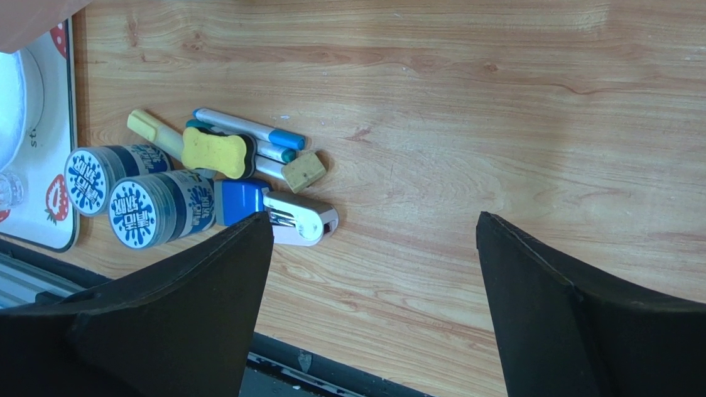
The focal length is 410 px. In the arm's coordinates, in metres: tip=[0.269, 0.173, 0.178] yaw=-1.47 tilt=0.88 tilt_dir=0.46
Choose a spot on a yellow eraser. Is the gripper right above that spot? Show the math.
Yellow eraser: pixel (305, 170)
Where the gripper would land: (462, 184)
Offset right in the picture ≈ -0.124 m
Offset up in the picture ≈ 0.008 m
Picture right, in the arm's axes = (cos(yaw), sin(yaw)) = (cos(-1.47), sin(-1.47)) = (0.101, -0.995)
Picture up, in the arm's axes = (-sin(yaw), cos(yaw)) = (0.995, 0.101)
Move = offset right × picture right + offset up × picture up = -0.124 × (0.101, -0.995) + 0.008 × (0.995, 0.101) = (-0.005, 0.124) m
Goal = tip + move = (0.269, 0.173) + (-0.005, 0.124) = (0.264, 0.297) m
Length of the move = √((-0.005)² + 0.124²) = 0.124 m
Lined up (within 0.02 m)? 0.124 ≥ 0.02, so no
